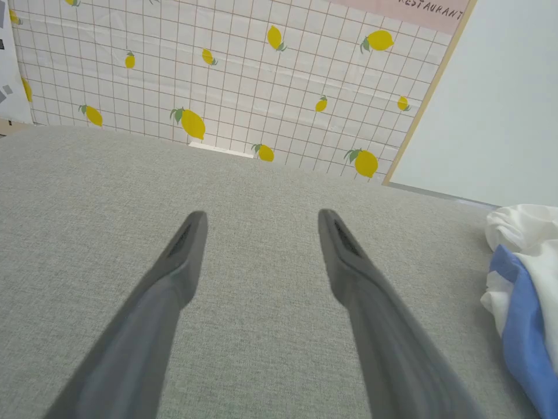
**Question:** From where this photo was taken, how far away is pixel column 127, row 102?
**Answer:** 0.856 m

**Question:** At what distance from the camera does pixel column 517, row 382 appear?
**Answer:** 0.222 m

**Question:** Pixel column 195, row 389 closer than 0.4 m to the lens? Yes or no?
**Answer:** yes

**Question:** From the camera, how far is pixel column 376, row 77?
**Answer:** 0.825 m

**Question:** How far do you reckon pixel column 127, row 102 is from pixel column 195, row 389?
**Answer:** 0.935 m

**Question:** Determine whether pixel column 447, row 328 is positioned at a distance of less than 0.1 m from the camera. Yes or no?
**Answer:** no

**Question:** what depth is pixel column 325, row 137 at
**Answer:** 0.923 m

**Question:** distance pixel column 376, row 77 and pixel column 325, row 137
**Answer:** 0.219 m

